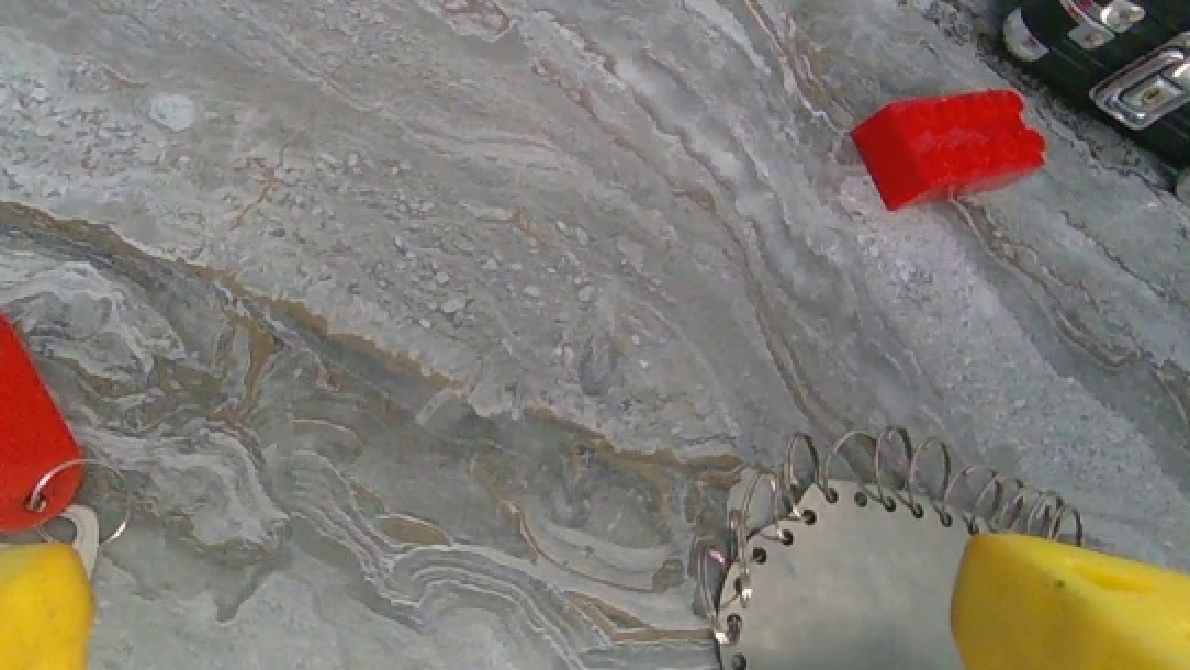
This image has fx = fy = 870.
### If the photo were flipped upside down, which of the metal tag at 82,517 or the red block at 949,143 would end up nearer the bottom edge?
the red block

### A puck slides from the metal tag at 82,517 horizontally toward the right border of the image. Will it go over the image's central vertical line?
yes

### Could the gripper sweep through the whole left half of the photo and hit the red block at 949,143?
no

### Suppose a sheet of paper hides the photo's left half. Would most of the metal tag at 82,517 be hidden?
yes

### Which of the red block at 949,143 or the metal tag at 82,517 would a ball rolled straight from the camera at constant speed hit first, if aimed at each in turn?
the metal tag

